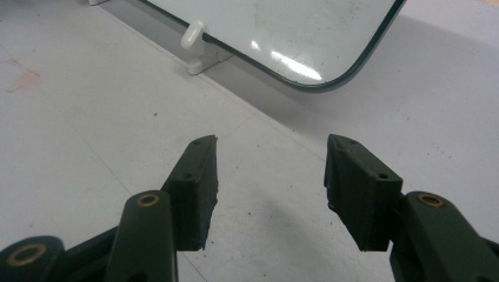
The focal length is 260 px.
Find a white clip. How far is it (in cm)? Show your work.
Location: (213, 54)
Opposite edges: (184, 34), (211, 65)
Span in pixels = √((211 − 184)² + (65 − 34)²) = 41 px
Real span ≈ 3.3 cm
Depth = focal length × real span ÷ span in pixels = 260 × 3.3 ÷ 41 = 20.9 cm
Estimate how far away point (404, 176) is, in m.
0.15
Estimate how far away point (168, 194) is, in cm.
6.8
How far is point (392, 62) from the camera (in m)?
0.22
